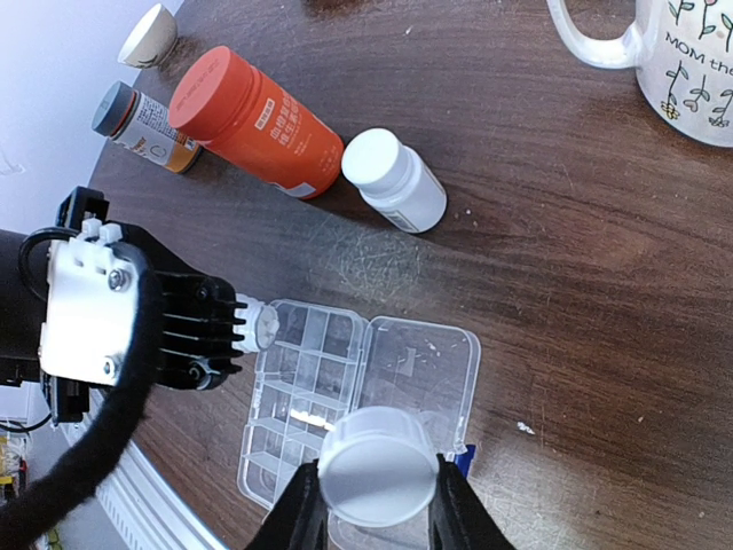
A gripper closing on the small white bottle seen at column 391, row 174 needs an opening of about 0.031 m.
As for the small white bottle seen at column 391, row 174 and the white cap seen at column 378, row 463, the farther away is the small white bottle.
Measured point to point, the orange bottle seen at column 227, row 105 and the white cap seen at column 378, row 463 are 0.169 m apart.
